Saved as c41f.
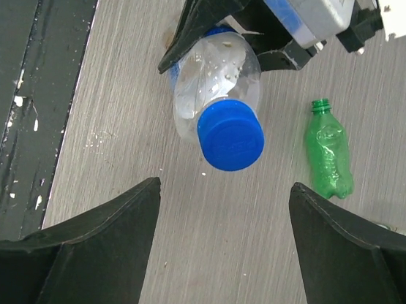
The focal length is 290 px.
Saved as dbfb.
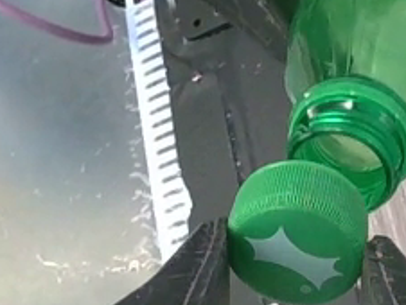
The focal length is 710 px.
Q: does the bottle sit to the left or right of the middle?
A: right
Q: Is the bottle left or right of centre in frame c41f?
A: right
